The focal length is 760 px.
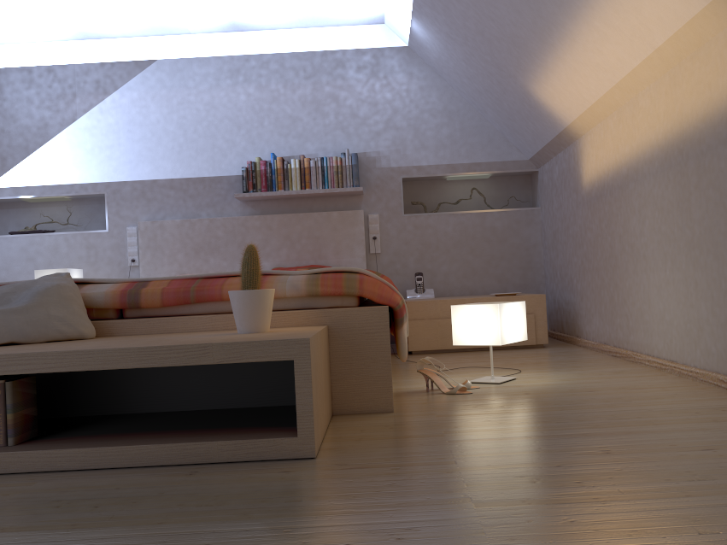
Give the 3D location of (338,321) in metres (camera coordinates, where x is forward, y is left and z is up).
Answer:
(2.57, 0.08, -0.17)

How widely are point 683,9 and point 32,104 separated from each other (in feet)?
15.5

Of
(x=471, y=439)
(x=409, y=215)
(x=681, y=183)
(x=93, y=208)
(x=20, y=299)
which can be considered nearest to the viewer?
(x=471, y=439)

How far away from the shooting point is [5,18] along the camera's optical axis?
5.18 meters

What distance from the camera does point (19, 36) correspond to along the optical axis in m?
5.54

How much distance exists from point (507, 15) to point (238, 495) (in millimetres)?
3007

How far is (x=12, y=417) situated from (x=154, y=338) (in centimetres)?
44

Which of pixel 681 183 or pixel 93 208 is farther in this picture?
pixel 93 208

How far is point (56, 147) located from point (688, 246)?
4560mm

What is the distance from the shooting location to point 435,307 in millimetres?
4646

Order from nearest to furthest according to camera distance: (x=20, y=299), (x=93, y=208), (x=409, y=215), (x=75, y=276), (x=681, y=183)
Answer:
(x=20, y=299)
(x=681, y=183)
(x=75, y=276)
(x=409, y=215)
(x=93, y=208)

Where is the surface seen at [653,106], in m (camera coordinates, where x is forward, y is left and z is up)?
(3.23, -1.24, 0.71)

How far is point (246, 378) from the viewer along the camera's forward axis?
2478 millimetres

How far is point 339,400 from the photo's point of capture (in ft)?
8.41

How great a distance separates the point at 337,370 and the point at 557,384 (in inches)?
38.1

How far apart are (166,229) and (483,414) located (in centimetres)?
369

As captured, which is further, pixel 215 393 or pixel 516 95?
pixel 516 95

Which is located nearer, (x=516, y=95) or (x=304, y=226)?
(x=516, y=95)

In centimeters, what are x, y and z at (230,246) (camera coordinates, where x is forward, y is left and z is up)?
(553, 97, 19)

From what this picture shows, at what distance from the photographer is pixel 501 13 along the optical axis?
385cm

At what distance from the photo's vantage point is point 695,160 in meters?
2.83

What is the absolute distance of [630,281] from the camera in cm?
365

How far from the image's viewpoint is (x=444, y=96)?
5.61m
